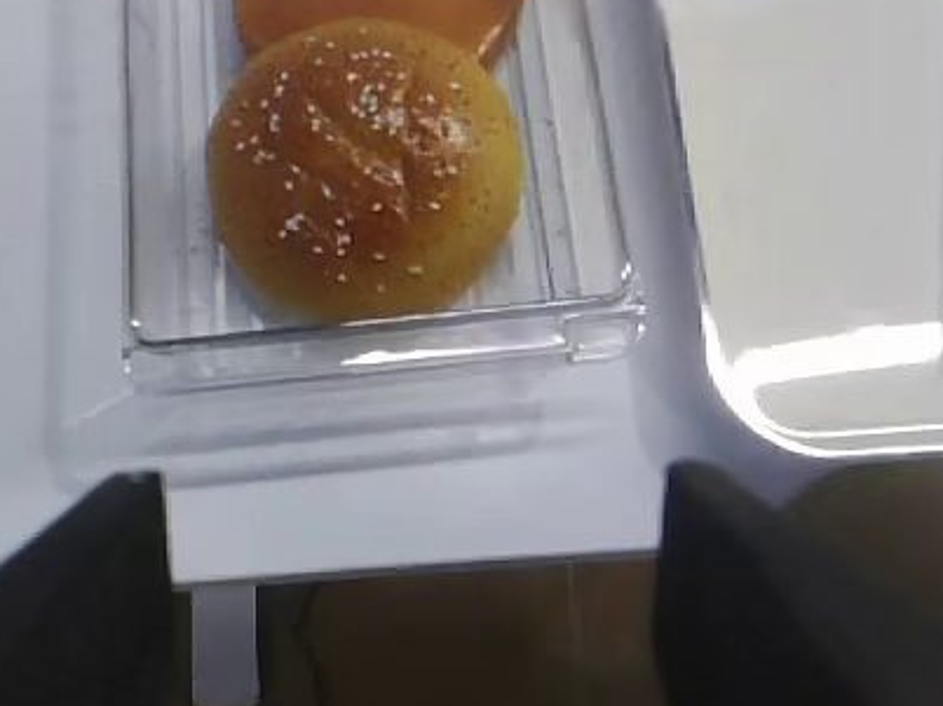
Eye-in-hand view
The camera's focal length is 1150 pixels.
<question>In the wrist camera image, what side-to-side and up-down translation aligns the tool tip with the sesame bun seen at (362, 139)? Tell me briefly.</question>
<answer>Shift 0.4 in left and 0.1 in up.</answer>
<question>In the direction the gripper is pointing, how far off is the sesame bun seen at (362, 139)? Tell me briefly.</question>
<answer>8.2 in forward.</answer>
